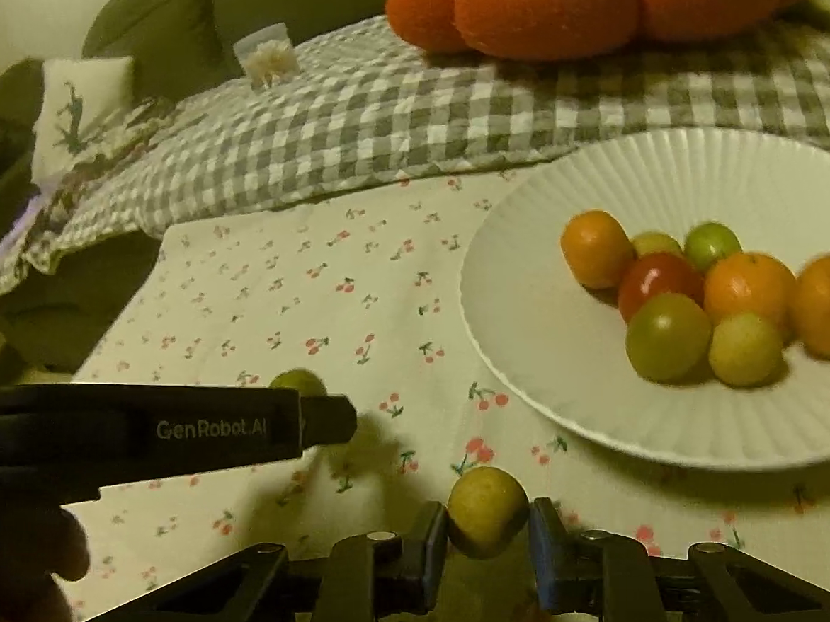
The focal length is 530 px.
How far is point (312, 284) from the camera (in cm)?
31.7
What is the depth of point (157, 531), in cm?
22.1
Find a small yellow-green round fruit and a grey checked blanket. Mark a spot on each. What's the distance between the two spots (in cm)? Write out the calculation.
Small yellow-green round fruit: pixel (488, 504), depth ~ 12.5 cm
Grey checked blanket: pixel (370, 112), depth ~ 35.7 cm
Offset across the image ~ 25.5 cm
Depth offset = 35.7 - 12.5 = 23.2 cm
Straight-line distance = sqrt(offset across the image**2 + depth offset**2) = sqrt(25.5**2 + 23.2**2) = 34.5 cm
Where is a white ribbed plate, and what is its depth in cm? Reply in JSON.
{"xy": [794, 202], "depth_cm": 21.5}
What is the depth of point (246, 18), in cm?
74.6
